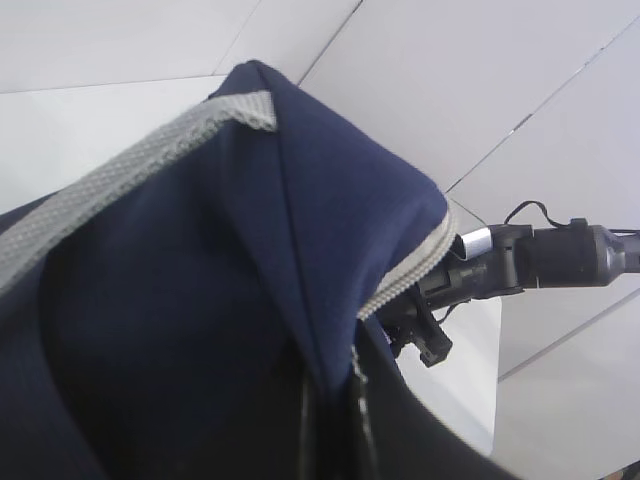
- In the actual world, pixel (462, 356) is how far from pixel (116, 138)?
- 47.2 centimeters
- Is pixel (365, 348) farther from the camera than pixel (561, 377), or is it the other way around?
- Pixel (561, 377)
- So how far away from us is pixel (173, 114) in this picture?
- 54.6 centimeters
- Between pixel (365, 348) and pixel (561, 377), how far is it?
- 89.1 centimeters
